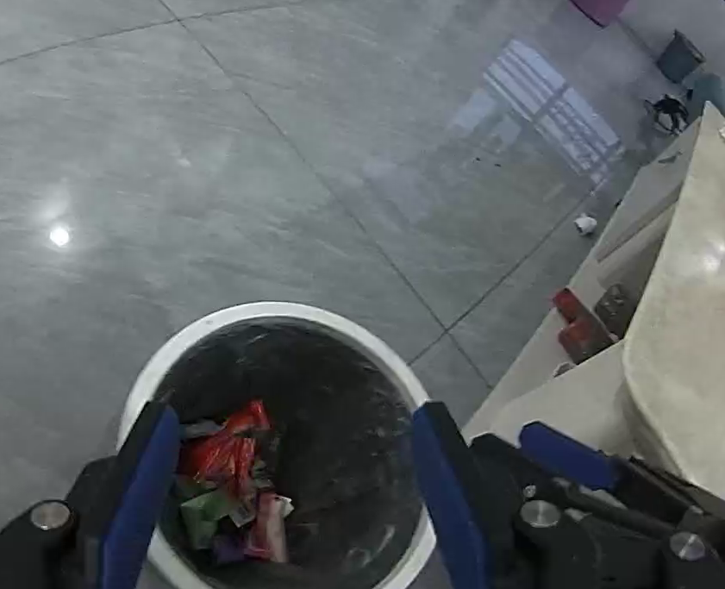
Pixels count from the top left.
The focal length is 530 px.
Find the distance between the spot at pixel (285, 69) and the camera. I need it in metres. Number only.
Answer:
1.004
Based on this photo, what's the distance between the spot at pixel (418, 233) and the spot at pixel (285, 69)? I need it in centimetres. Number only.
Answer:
43.5
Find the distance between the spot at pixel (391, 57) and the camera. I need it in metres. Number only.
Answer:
1.227
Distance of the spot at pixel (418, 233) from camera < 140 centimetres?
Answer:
yes
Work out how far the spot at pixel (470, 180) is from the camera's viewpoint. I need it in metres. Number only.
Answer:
1.103
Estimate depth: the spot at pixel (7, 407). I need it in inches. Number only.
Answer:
19.1
